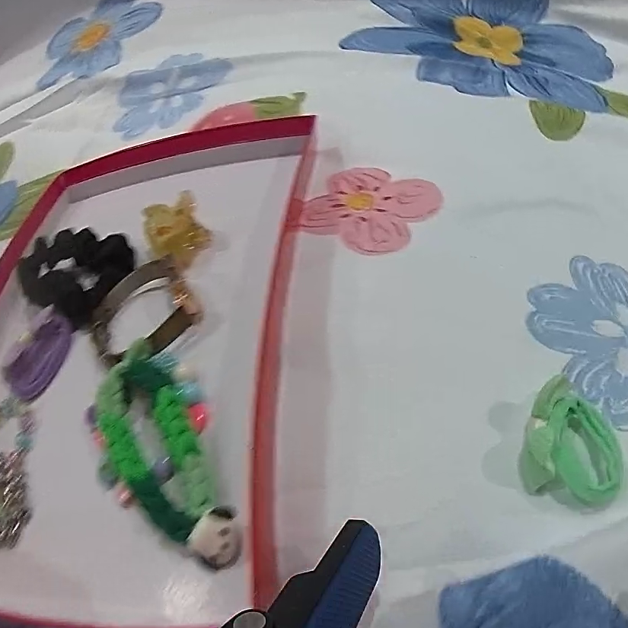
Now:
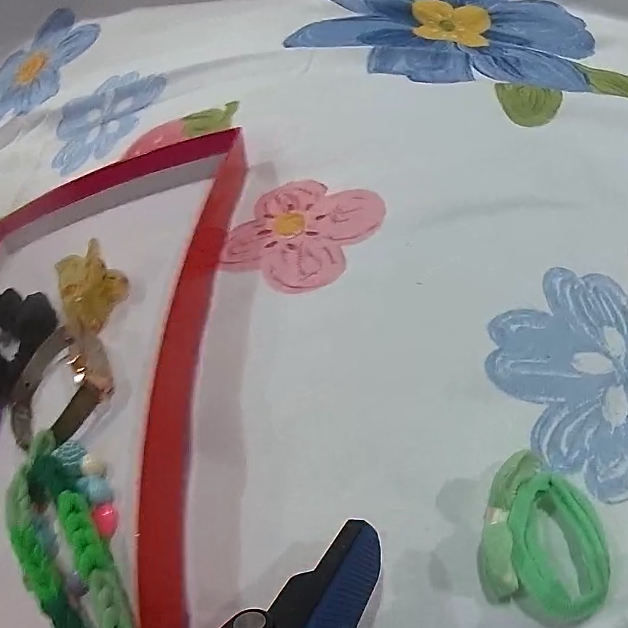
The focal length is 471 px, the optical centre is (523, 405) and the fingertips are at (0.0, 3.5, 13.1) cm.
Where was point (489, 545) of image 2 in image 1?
[533, 442]
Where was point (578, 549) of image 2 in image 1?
[599, 455]
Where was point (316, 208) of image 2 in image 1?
[382, 191]
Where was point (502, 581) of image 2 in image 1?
[543, 467]
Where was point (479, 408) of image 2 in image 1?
[520, 352]
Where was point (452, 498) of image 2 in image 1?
[500, 416]
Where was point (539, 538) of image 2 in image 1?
[570, 442]
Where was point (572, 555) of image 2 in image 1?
[593, 462]
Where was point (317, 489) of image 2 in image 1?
[393, 403]
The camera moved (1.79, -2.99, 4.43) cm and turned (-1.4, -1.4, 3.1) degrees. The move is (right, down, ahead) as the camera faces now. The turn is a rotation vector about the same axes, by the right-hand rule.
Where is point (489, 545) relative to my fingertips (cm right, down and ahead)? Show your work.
Match in image 1: (533, 442)
Lens distortion: small
Without the rotation = (533, 442) rotated by (1.4, 1.4, -3.1) degrees = (546, 430)
Shift in y = 430 - 545 = -115 px
Pixels from centre = 430 - 405 = 25 px
Depth = (focal length · move down - pixels from centre · move ahead) / shift = (471 · (-2.99) - 25 · 4.43) / (-115) = (-1408.29 - 110.75) / (-115) = -1519.04 / (-115) = 13.2 cm
Right of the camera ≈ -1.0 cm
Down from the camera ≈ 4.1 cm
From the fingertips = (right, down, depth) - fingertips = (-1.0, 4.1, 13.2) - (0.0, 3.5, 13.1) = (-1.0, 0.6, 0.1) cm
Is that point where the fingertips would close? yes
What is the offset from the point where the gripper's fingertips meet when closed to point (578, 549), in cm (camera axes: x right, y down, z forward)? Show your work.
Match in image 1: (599, 455)
Lens distortion: small
Without the rotation = (599, 455) rotated by (1.4, 1.4, -3.1) degrees = (613, 439)
Shift in y = 439 - 549 = -110 px
Pixels from centre = 439 - 405 = 34 px
Depth = (focal length · move down - pixels from centre · move ahead) / shift = (471 · (-2.99) - 34 · 4.43) / (-110) = (-1408.29 - 150.62) / (-110) = -1558.91 / (-110) = 14.2 cm
Right of the camera ≈ 1.7 cm
Down from the camera ≈ 4.5 cm
From the fingertips = (right, down, depth) - fingertips = (1.7, 4.5, 14.2) - (0.0, 3.5, 13.1) = (1.7, 1.0, 1.1) cm
Is that point where the fingertips would close? maybe
